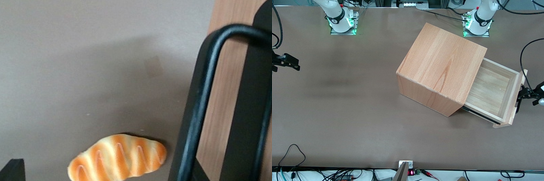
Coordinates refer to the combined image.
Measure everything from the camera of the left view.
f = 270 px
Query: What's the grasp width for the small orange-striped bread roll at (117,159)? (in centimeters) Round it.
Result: About 6 centimeters across.
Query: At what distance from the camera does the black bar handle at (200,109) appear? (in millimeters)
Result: It's 120 millimeters away.
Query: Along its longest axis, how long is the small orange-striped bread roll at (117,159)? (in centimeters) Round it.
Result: Looks like 13 centimeters.
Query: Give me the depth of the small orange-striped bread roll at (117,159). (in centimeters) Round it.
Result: 34 centimeters.
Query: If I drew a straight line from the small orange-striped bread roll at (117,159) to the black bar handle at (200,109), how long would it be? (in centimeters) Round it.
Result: approx 25 centimeters
